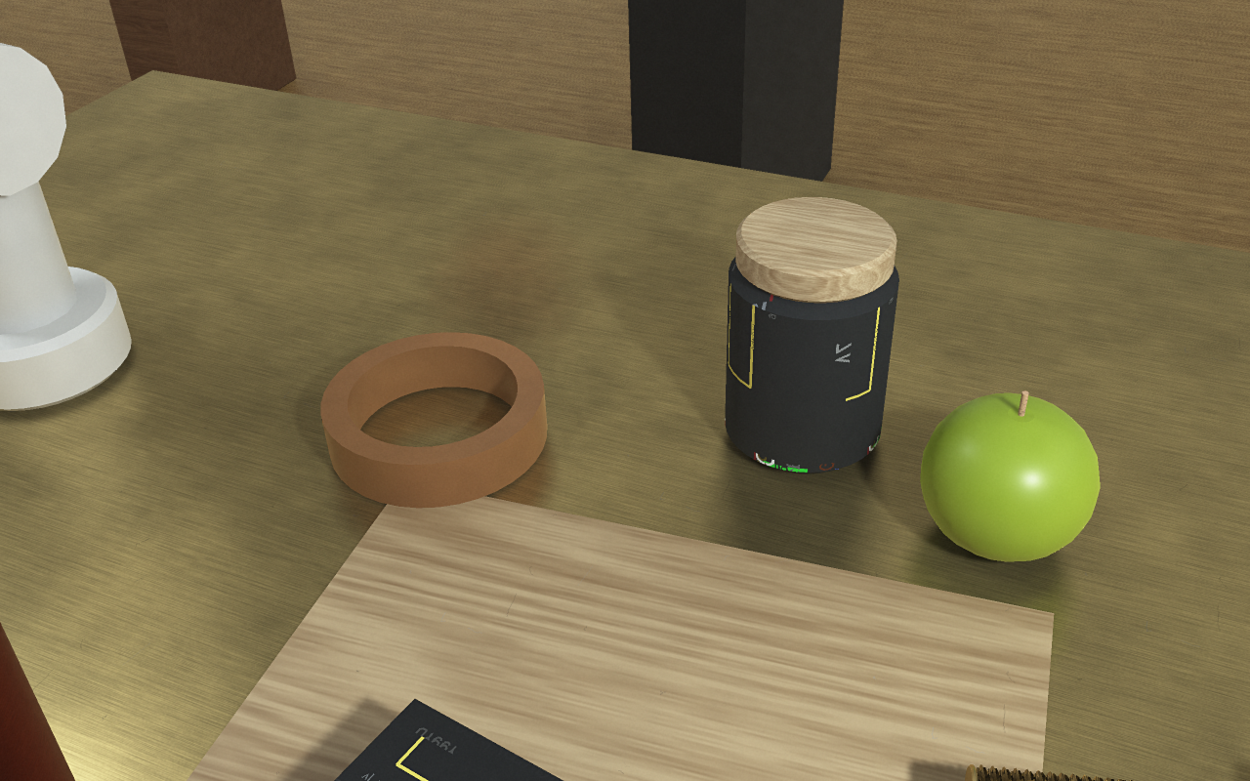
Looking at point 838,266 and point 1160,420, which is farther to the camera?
point 1160,420

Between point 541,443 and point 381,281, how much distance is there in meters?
0.181

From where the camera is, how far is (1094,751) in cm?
41.7

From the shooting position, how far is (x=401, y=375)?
0.585m

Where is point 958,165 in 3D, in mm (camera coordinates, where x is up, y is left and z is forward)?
(468, -694, 2561)

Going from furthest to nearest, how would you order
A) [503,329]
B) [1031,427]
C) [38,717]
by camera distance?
[503,329], [1031,427], [38,717]

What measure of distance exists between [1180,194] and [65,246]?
2245 millimetres

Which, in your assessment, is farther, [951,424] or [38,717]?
[951,424]

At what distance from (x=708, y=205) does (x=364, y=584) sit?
0.349 metres

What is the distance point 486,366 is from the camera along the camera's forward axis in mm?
582

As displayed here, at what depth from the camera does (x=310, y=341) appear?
634 mm

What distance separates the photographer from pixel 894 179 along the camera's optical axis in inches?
99.19

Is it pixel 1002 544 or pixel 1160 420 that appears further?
pixel 1160 420

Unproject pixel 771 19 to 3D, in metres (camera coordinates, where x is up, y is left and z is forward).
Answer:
(0.590, -0.233, 1.955)

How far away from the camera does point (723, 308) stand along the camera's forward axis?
2.127 feet

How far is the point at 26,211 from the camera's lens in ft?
1.843

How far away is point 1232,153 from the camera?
101.11 inches

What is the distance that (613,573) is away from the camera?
491mm

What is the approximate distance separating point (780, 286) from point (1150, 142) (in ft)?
8.001

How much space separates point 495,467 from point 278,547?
9.5cm

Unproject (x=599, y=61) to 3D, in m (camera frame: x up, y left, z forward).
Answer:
(0.826, 0.065, 3.083)

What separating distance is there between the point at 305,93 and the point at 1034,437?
2.776 meters

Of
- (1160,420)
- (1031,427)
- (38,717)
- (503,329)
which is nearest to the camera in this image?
(38,717)
